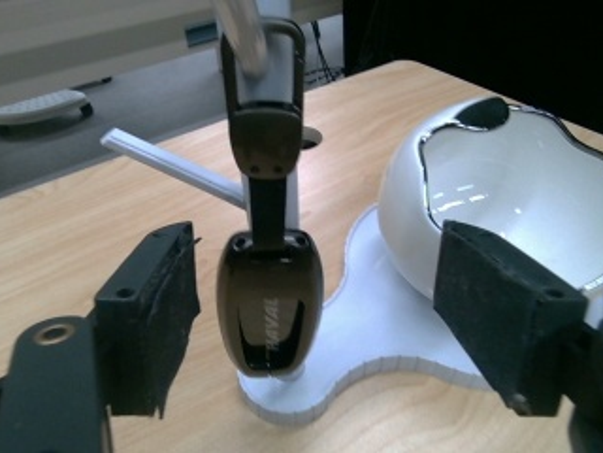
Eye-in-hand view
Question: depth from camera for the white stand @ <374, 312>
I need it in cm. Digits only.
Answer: 25.9

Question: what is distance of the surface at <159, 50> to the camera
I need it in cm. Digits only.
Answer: 134.4

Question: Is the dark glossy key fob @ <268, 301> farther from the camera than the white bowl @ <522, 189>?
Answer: No

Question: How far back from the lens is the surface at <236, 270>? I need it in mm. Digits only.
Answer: 144

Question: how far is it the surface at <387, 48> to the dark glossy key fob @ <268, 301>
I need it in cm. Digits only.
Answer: 139.3

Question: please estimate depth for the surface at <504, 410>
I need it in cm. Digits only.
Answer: 22.9

